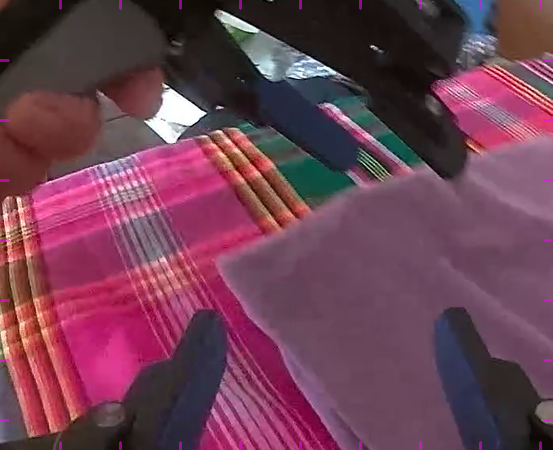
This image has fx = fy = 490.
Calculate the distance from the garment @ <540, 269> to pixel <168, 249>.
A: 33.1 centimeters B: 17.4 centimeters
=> B
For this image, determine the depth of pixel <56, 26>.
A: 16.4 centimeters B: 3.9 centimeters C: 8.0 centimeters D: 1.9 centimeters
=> C
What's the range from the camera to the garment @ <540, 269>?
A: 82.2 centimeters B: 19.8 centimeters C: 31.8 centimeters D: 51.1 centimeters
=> B
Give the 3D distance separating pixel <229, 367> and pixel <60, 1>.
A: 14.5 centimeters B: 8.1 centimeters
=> A
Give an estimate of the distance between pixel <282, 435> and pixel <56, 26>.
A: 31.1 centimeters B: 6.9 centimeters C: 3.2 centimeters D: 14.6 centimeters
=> D
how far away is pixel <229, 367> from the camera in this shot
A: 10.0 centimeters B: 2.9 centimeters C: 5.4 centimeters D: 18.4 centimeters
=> D
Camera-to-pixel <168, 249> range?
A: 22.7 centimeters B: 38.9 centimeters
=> A
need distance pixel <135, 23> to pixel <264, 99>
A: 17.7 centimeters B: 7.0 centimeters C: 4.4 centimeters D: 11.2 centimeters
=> B
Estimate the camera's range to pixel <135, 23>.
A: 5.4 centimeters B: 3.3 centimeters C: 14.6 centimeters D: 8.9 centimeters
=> D
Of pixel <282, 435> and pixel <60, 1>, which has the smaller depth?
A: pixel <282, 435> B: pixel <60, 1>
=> B
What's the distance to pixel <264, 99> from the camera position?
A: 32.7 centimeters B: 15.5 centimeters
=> B
